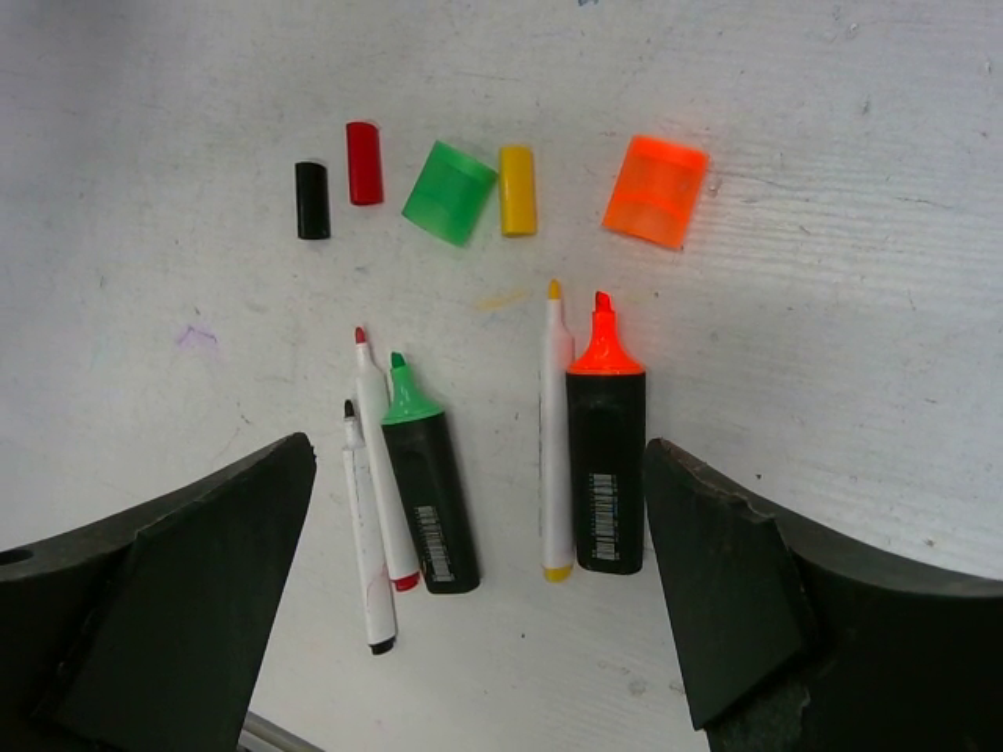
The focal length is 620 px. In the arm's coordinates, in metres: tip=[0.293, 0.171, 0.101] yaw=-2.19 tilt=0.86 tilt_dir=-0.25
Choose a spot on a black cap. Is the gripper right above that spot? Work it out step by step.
Black cap: pixel (311, 176)
Going straight down, the gripper lands at: (565, 413)
Error right in the picture ≈ -0.109 m
Error up in the picture ≈ 0.091 m
Picture right, in the arm's axes = (cos(yaw), sin(yaw)) = (cos(-2.19), sin(-2.19)) = (-0.580, -0.814)
Picture up, in the arm's axes = (-sin(yaw), cos(yaw)) = (0.814, -0.580)
Move = error right * picture right + error up * picture up = -0.109 * (-0.580, -0.814) + 0.091 * (0.814, -0.580) = (0.137, 0.036) m
New position = tip + move = (0.293, 0.171) + (0.137, 0.036) = (0.430, 0.207) m
Distance to move = sqrt(0.137^2 + 0.036^2) = 0.142 m
Lined up (within 0.02 m)? 0.142 >= 0.02, so no
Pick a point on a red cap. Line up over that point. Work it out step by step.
Red cap: pixel (361, 133)
Going straight down, the gripper lands at: (565, 413)
Error right in the picture ≈ -0.084 m
Error up in the picture ≈ 0.104 m
Picture right, in the arm's axes = (cos(yaw), sin(yaw)) = (cos(-2.19), sin(-2.19)) = (-0.580, -0.814)
Picture up, in the arm's axes = (-sin(yaw), cos(yaw)) = (0.814, -0.580)
Move = error right * picture right + error up * picture up = -0.084 * (-0.580, -0.814) + 0.104 * (0.814, -0.580) = (0.133, 0.008) m
New position = tip + move = (0.293, 0.171) + (0.133, 0.008) = (0.426, 0.179) m
Distance to move = sqrt(0.133^2 + 0.008^2) = 0.133 m
Lined up to begin with (within 0.02 m)? 0.133 >= 0.02, so no
